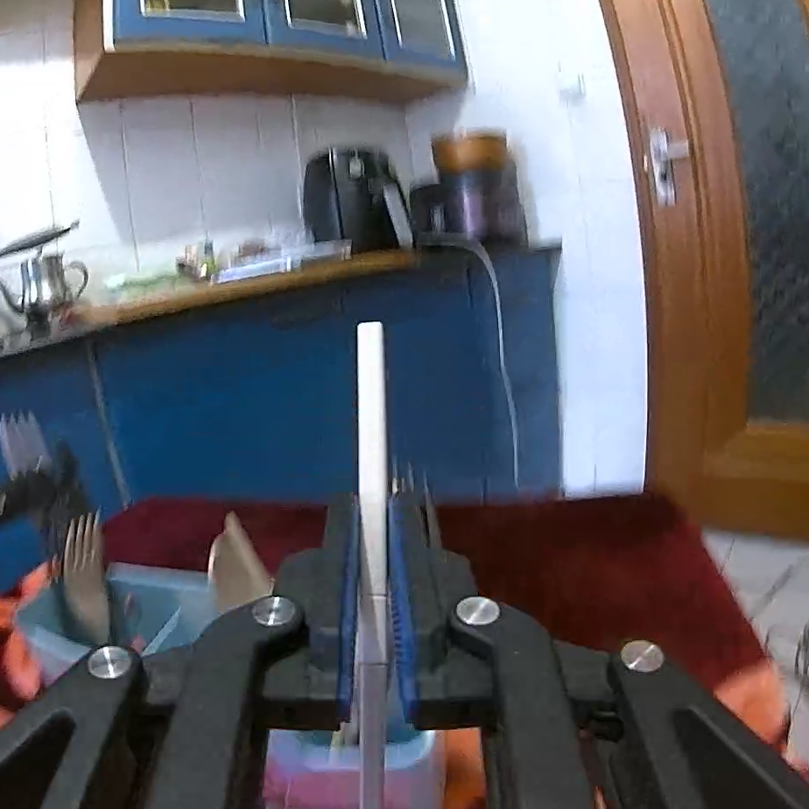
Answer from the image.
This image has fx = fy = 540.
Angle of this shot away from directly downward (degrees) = 72
